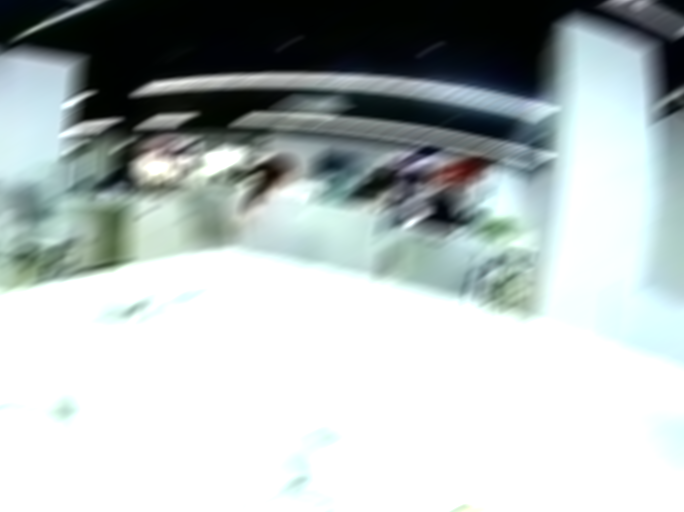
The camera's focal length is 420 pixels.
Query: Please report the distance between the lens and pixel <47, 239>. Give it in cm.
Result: approximately 272.0 cm
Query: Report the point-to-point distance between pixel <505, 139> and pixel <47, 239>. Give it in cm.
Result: approximately 516.0 cm
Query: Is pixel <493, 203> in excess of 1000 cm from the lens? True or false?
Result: false
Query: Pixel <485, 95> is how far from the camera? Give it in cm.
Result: approximately 453.2 cm
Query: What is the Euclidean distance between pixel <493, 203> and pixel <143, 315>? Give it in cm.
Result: approximately 525.9 cm
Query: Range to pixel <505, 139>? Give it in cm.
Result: approximately 505.9 cm
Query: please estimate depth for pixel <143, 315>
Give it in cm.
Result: approximately 58.6 cm
